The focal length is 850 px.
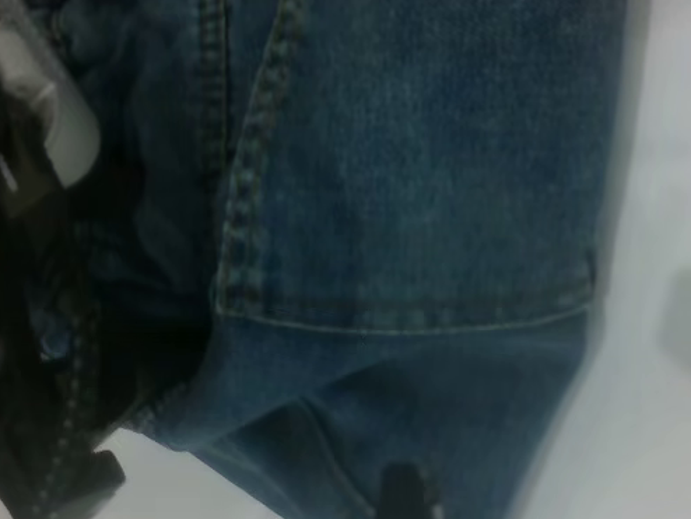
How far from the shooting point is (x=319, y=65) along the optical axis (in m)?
0.233

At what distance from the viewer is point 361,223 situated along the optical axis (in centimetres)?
23.1

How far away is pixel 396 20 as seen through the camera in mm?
227

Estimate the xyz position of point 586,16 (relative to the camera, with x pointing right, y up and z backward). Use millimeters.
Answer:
(60, 61, -218)

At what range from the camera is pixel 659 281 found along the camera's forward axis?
22.5cm

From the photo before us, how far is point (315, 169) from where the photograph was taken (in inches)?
9.20

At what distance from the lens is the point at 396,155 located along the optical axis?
22.7cm

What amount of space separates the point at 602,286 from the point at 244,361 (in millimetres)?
101

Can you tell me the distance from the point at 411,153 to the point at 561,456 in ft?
0.319

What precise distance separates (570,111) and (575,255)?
0.038 meters

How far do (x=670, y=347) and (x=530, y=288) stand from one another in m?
0.039

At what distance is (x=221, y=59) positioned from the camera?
262 mm

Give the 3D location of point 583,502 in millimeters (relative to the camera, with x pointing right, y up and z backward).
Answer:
(68, -69, -242)

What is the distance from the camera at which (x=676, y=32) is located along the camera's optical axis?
216mm

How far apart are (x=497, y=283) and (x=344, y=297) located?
0.041 meters

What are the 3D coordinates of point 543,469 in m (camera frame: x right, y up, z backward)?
(0.058, -0.061, -0.248)

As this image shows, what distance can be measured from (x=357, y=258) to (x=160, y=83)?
9.1 cm

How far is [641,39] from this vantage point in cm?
22.1
